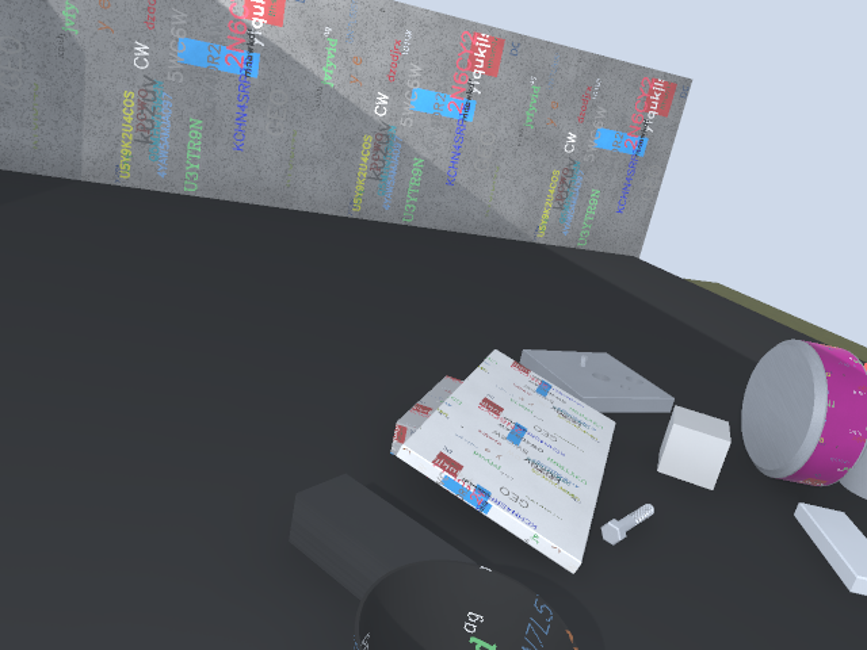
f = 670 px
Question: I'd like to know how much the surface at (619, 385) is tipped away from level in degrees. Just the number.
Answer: 2

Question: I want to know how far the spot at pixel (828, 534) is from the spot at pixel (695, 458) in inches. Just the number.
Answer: 2.8

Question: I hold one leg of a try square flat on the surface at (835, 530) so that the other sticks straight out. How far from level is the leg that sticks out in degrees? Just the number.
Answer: 90

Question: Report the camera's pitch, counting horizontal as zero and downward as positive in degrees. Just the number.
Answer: 18

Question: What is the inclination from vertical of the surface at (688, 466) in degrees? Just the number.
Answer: 0

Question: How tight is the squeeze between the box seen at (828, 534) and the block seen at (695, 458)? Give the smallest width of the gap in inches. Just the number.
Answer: 1.7

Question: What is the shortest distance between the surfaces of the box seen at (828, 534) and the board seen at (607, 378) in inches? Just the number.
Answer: 4.8

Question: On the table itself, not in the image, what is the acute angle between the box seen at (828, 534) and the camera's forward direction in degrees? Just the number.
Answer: 2

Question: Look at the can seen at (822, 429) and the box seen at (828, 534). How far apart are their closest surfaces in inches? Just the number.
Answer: 0.8

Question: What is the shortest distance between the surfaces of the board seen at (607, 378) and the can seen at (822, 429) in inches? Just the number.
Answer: 1.8

